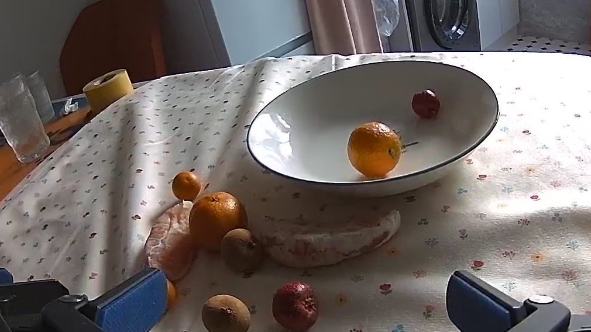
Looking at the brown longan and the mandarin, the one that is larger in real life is the mandarin.
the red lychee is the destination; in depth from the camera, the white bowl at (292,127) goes closer
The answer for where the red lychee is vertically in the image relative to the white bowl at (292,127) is down.
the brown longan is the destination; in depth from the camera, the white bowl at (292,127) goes closer
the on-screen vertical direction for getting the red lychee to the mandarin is up
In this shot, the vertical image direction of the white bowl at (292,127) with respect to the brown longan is up.
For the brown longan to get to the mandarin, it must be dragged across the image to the right.
